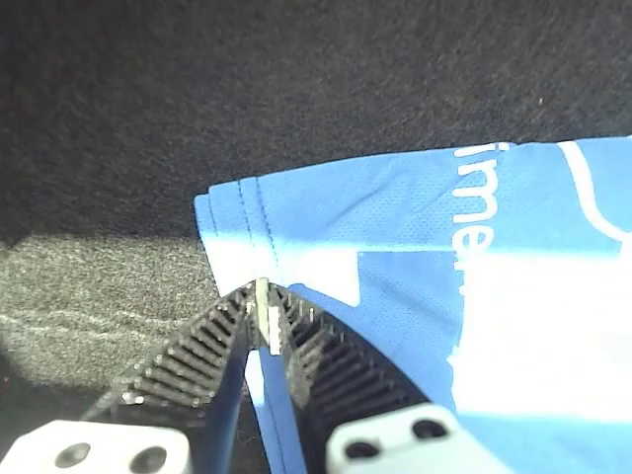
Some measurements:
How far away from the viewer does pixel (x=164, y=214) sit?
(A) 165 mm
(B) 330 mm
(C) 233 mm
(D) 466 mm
(A) 165 mm
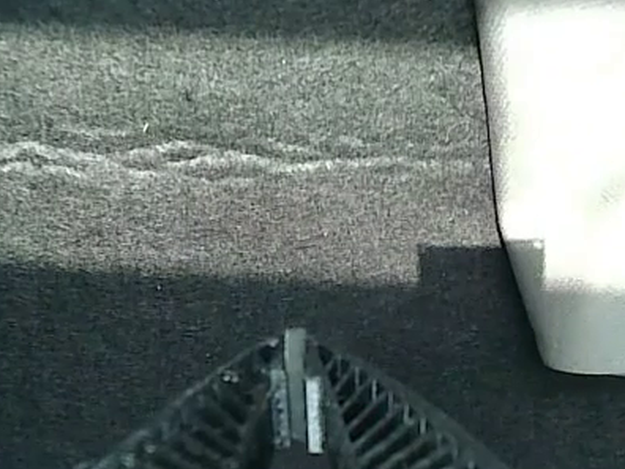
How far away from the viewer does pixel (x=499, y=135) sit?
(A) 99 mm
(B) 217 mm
(B) 217 mm
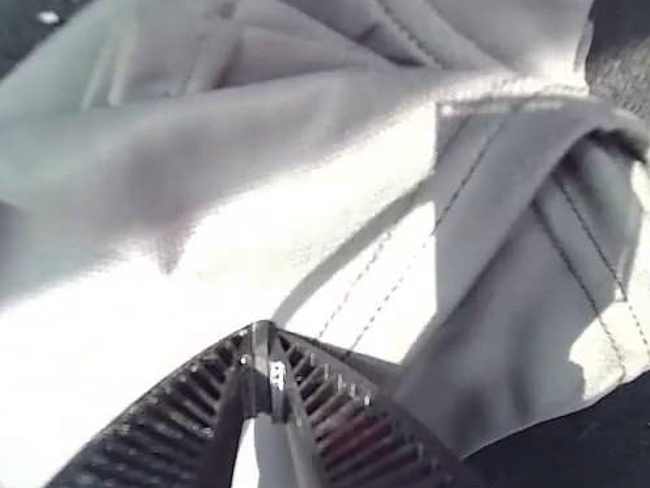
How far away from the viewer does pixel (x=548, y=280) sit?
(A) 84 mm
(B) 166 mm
(B) 166 mm
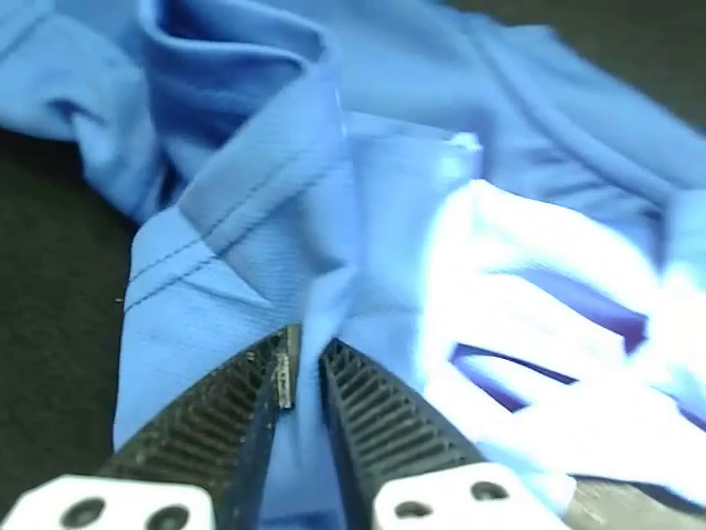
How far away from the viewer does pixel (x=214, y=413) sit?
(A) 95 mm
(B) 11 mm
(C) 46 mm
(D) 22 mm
(A) 95 mm
